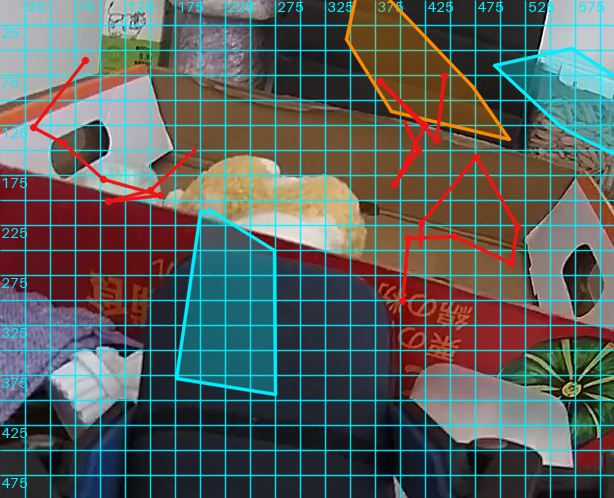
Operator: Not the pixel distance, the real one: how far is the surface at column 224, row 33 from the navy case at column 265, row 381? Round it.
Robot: 58 centimeters
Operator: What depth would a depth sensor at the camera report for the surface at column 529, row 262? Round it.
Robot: 42 centimeters
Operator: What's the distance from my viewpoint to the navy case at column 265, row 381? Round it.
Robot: 13 centimeters
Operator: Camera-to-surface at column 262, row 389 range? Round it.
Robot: 13 centimeters
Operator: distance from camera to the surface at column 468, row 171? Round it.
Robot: 43 centimeters
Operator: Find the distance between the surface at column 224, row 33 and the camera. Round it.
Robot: 65 centimeters
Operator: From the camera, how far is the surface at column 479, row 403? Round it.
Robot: 21 centimeters
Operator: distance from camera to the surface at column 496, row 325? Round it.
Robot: 22 centimeters
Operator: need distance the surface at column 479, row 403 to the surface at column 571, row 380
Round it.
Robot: 4 centimeters
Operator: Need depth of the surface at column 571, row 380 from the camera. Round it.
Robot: 22 centimeters
